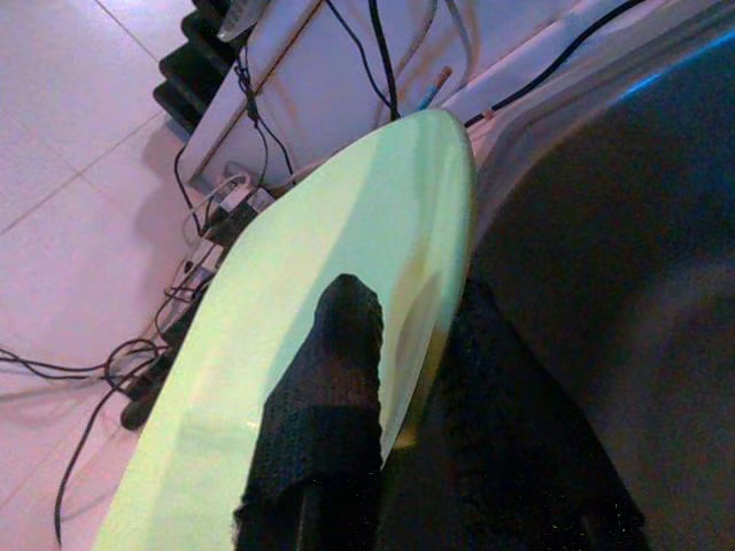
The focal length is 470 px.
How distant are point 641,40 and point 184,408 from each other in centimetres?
39.1

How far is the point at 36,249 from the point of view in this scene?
0.744 meters

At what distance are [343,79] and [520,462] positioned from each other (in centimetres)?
52.3

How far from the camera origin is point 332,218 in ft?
0.679

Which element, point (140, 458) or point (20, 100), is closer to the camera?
point (140, 458)

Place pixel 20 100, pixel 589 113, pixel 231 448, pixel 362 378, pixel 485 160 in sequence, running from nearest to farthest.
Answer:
pixel 362 378, pixel 231 448, pixel 589 113, pixel 485 160, pixel 20 100

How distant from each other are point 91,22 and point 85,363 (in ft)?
2.045

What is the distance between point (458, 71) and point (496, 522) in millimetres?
471

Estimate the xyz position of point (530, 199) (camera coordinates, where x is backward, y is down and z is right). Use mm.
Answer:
(-337, -53, 119)

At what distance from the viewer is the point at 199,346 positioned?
0.257m

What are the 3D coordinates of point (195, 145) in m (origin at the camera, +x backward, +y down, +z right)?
(-0.793, -0.217, -0.298)

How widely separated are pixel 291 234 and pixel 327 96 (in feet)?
1.228

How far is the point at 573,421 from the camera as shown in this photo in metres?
0.064

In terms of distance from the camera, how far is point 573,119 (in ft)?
1.095

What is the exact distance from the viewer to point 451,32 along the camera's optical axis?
43.6 cm

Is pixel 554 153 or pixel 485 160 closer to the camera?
pixel 554 153

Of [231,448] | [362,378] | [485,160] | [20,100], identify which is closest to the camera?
[362,378]

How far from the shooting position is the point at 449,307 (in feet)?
0.260

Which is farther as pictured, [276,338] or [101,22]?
[101,22]

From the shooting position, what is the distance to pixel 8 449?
65.3cm

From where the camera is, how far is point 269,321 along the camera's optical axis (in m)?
0.224

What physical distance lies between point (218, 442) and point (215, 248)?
0.579m

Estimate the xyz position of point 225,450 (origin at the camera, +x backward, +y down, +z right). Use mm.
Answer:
(-200, 79, -62)
